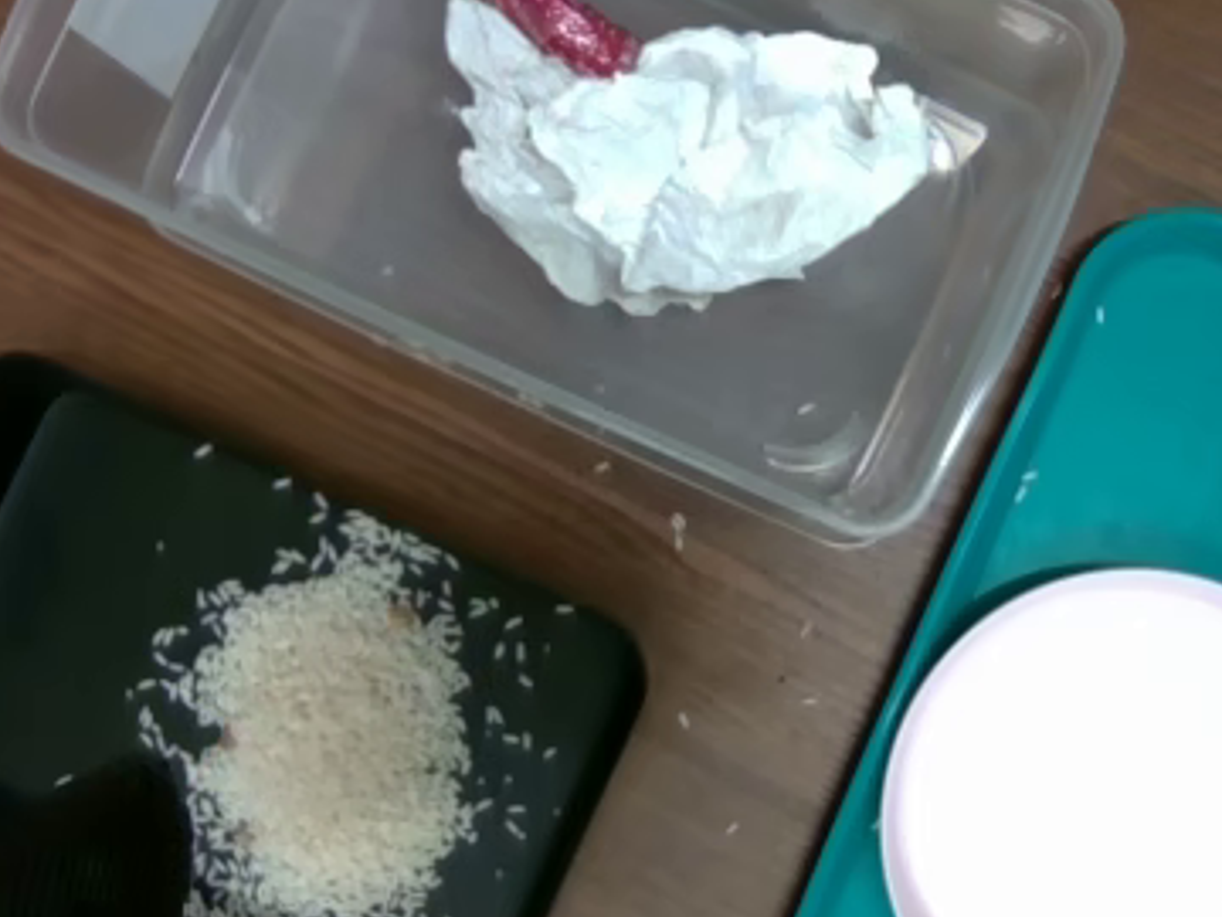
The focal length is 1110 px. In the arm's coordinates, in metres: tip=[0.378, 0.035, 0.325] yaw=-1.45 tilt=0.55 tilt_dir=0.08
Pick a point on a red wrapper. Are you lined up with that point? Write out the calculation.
Red wrapper: at (565, 28)
Spot straight below the gripper: (687, 591)
Offset right in the image: about -0.048 m
Offset up in the image: about 0.200 m
Image right, in the arm's axes = (cos(yaw), sin(yaw)) = (cos(-1.45), sin(-1.45)) = (0.121, -0.993)
Image up, in the arm's axes = (-sin(yaw), cos(yaw)) = (0.993, 0.121)
Move = offset right * image right + offset up * image up = -0.048 * (0.121, -0.993) + 0.200 * (0.993, 0.121) = (0.193, 0.072) m
New position = tip + move = (0.378, 0.035) + (0.193, 0.072) = (0.571, 0.107) m
Distance to move = sqrt(0.193^2 + 0.072^2) = 0.206 m
Lined up (within 0.02 m)? 0.206 >= 0.02, so no
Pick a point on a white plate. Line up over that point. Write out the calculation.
White plate: at (1132, 694)
Spot straight below the gripper: (687, 591)
Offset right in the image: about 0.168 m
Offset up in the image: about -0.035 m
Image right, in the arm's axes = (cos(yaw), sin(yaw)) = (cos(-1.45), sin(-1.45)) = (0.121, -0.993)
Image up, in the arm's axes = (-sin(yaw), cos(yaw)) = (0.993, 0.121)
Move = offset right * image right + offset up * image up = 0.168 * (0.121, -0.993) + (-0.035) * (0.993, 0.121) = (-0.014, -0.171) m
New position = tip + move = (0.378, 0.035) + (-0.014, -0.171) = (0.364, -0.136) m
Distance to move = sqrt((-0.014)^2 + (-0.171)^2) = 0.172 m
Lined up before the move (within 0.02 m)? 0.172 >= 0.02, so no
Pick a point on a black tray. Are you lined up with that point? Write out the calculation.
Black tray: at (76, 514)
Spot straight below the gripper: (687, 591)
Offset right in the image: about -0.237 m
Offset up in the image: about 0.026 m
Image right, in the arm's axes = (cos(yaw), sin(yaw)) = (cos(-1.45), sin(-1.45)) = (0.121, -0.993)
Image up, in the arm's axes = (-sin(yaw), cos(yaw)) = (0.993, 0.121)
Move = offset right * image right + offset up * image up = -0.237 * (0.121, -0.993) + 0.026 * (0.993, 0.121) = (-0.003, 0.238) m
New position = tip + move = (0.378, 0.035) + (-0.003, 0.238) = (0.375, 0.273) m
Distance to move = sqrt((-0.003)^2 + 0.238^2) = 0.238 m
Lined up (within 0.02 m)? 0.238 >= 0.02, so no
